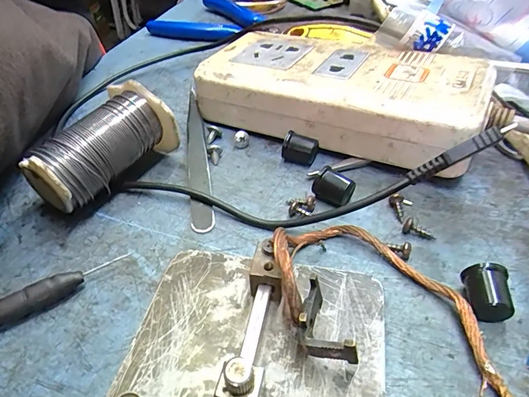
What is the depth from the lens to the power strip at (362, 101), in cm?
21.4
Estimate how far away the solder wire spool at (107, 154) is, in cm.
18.4
